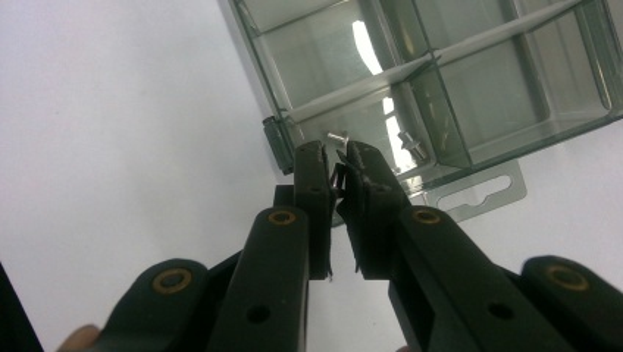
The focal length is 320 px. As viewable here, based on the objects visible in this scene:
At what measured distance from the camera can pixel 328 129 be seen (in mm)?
167

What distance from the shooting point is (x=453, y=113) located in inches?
4.96

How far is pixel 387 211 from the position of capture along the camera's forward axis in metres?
0.078

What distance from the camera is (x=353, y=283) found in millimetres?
176

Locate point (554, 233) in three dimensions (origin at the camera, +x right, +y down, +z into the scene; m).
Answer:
(0.130, 0.031, 0.169)

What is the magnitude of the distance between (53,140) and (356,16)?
0.576 ft

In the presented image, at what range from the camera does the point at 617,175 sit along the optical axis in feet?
0.541

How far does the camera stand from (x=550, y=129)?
6.33 inches

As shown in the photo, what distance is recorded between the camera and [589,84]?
0.527 ft

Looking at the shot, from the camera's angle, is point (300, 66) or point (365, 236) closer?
point (365, 236)

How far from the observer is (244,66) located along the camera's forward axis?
0.165 m

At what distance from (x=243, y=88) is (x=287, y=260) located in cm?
12.7

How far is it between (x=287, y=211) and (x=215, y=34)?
128mm

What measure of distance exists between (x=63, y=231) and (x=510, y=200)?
0.231 m

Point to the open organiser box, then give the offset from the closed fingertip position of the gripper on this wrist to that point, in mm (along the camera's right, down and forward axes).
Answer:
(313,60), offset (-7, -66, 52)

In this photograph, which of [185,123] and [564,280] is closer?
[564,280]

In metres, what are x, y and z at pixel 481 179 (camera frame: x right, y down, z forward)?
(0.071, 0.002, 0.133)
